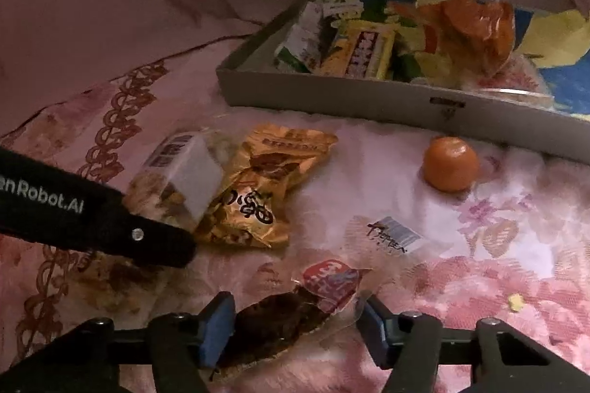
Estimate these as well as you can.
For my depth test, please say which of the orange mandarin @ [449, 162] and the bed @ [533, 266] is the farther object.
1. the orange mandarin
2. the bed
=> 1
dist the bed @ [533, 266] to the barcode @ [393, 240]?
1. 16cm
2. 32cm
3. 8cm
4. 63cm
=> 3
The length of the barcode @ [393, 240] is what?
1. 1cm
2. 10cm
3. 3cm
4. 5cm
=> 3
